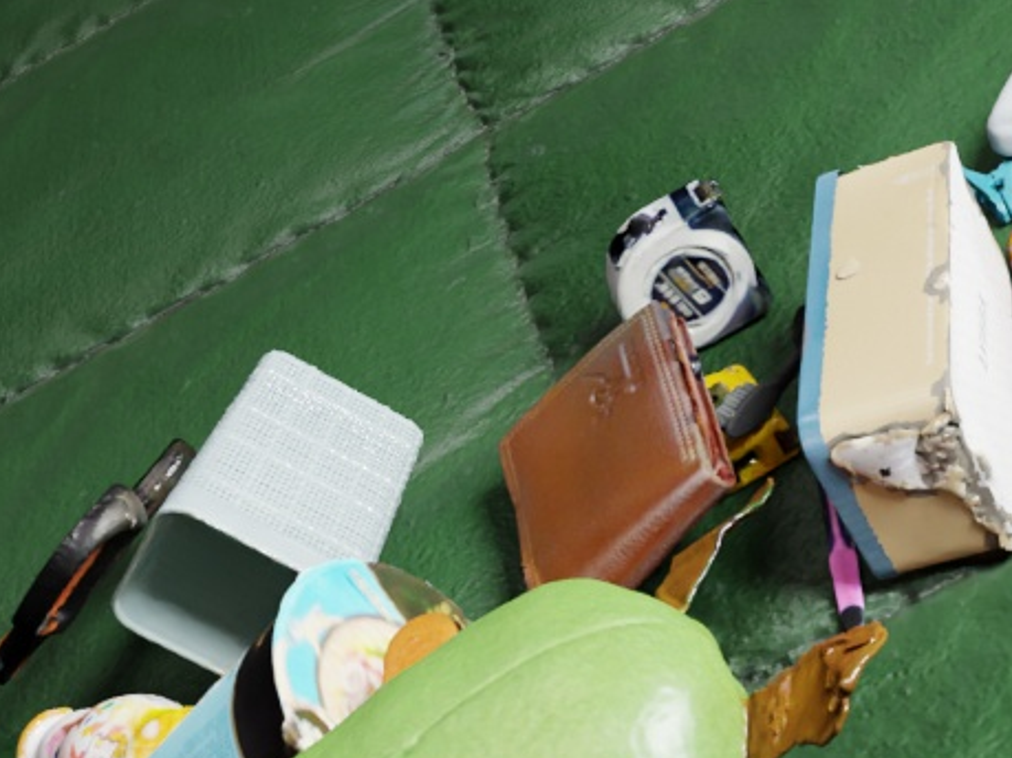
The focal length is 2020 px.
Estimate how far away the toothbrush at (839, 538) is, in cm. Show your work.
Opposite edges: (802, 311), (855, 627)
Physical size across the line of sight ~ 12.8 cm
Size in the image = sqrt((855 - 802)**2 + (627 - 311)**2) = 320 px
Depth = focal length * physical size / size in the image = 2020 * 12.8 / 320 = 80.8 cm
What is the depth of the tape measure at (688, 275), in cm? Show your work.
Opposite edges: (646, 205), (713, 345)
Physical size across the line of sight ~ 6.9 cm
Size in the image = sqrt((713 - 646)**2 + (345 - 205)**2) = 155 px
Depth = focal length * physical size / size in the image = 2020 * 6.9 / 155 = 89.9 cm
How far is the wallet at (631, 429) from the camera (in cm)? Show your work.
Opposite edges: (701, 379), (520, 562)
Physical size across the line of sight ~ 10.4 cm
Size in the image = sqrt((701 - 520)**2 + (562 - 379)**2) = 257 px
Depth = focal length * physical size / size in the image = 2020 * 10.4 / 257 = 81.7 cm
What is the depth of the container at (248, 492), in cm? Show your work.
Opposite edges: (364, 394), (181, 657)
Physical size across the line of sight ~ 13.7 cm
Size in the image = sqrt((364 - 181)**2 + (657 - 394)**2) = 320 px
Depth = focal length * physical size / size in the image = 2020 * 13.7 / 320 = 86.5 cm
